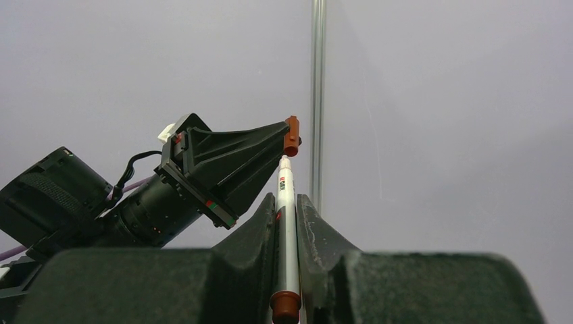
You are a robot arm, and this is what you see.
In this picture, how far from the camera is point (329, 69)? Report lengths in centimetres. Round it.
The camera is 88 cm from point (329, 69).

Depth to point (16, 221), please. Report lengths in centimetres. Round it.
Roughly 22 cm.

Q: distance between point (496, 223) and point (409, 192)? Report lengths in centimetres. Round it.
The distance is about 20 cm.

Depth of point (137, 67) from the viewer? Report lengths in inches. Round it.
Close to 26 in.

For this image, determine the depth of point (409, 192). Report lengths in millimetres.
Somewhere near 765 mm.

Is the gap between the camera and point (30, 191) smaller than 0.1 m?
no

